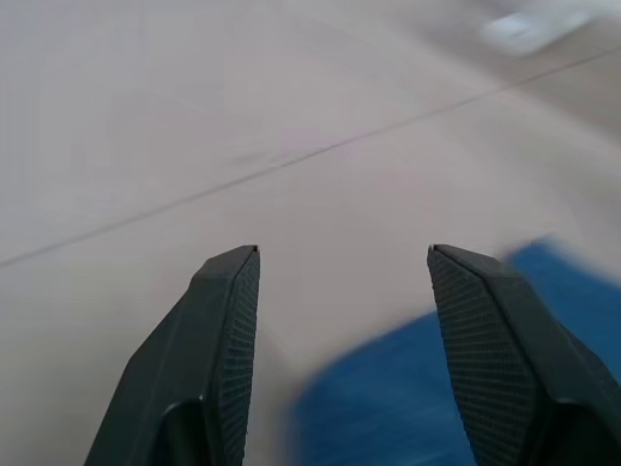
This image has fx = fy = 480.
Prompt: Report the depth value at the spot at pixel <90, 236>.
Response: 149 mm

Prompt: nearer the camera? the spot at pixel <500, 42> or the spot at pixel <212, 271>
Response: the spot at pixel <212, 271>

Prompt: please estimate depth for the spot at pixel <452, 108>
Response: 260 mm

